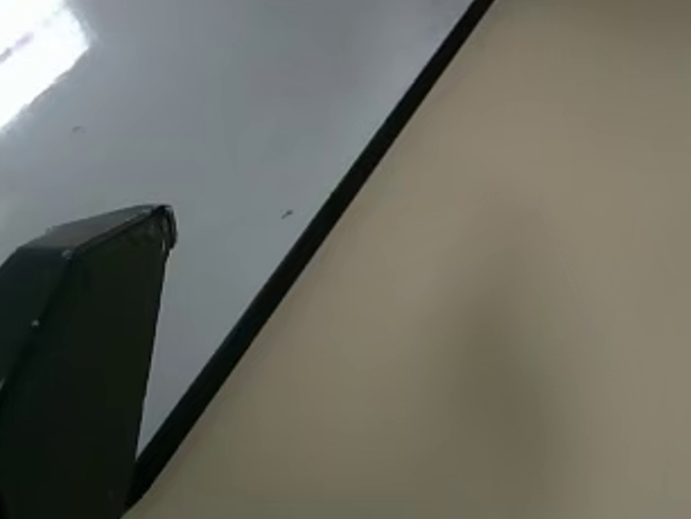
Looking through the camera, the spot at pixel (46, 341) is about 7.1 cm away.
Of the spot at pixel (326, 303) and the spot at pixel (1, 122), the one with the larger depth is the spot at pixel (326, 303).
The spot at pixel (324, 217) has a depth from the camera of 18.6 cm.
